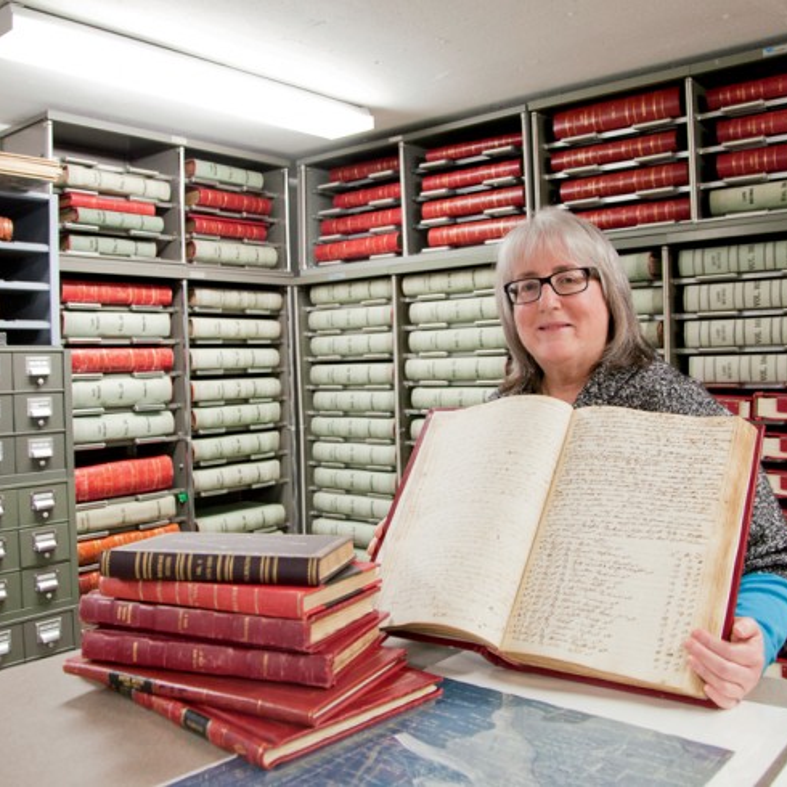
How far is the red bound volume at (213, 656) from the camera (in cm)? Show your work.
Opposite edges: (81, 656), (375, 644)
Physical size ~ 35.6 cm
Size in pixels = sqrt((375 - 81)**2 + (656 - 644)**2) = 294 px
Focal length ~ 790 px
Distance from the camera = focal length * physical size / size in pixels = 790 * 35.6 / 294 = 95.7 cm
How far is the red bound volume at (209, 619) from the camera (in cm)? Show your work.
Opposite edges: (80, 614), (373, 612)
Physical size ~ 35.3 cm
Size in pixels = sqrt((373 - 80)**2 + (614 - 612)**2) = 293 px
Distance from the camera = focal length * physical size / size in pixels = 790 * 35.3 / 293 = 95.2 cm
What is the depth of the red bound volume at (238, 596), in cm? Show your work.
Opposite edges: (101, 594), (378, 580)
Physical size ~ 33.3 cm
Size in pixels = sqrt((378 - 101)**2 + (594 - 580)**2) = 277 px
Distance from the camera = focal length * physical size / size in pixels = 790 * 33.3 / 277 = 95.0 cm
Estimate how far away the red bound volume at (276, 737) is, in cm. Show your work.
Opposite edges: (124, 695), (439, 677)
Physical size ~ 35.6 cm
Size in pixels = sqrt((439 - 124)**2 + (695 - 677)**2) = 316 px
Distance from the camera = focal length * physical size / size in pixels = 790 * 35.6 / 316 = 89.0 cm
